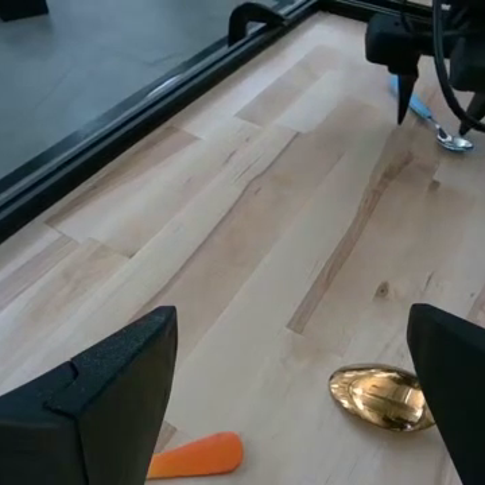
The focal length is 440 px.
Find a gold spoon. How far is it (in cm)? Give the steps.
Location: (375, 390)
Endpoints: (381, 364), (381, 426)
Size in the image = 426 - 364 = 62 px
Actual size: about 3.9 cm
Depth = focal length * actual size / size in the image = 440 * 3.9 / 62 = 27.7 cm
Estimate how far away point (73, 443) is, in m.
0.058
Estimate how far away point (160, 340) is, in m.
0.092
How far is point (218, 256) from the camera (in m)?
0.350
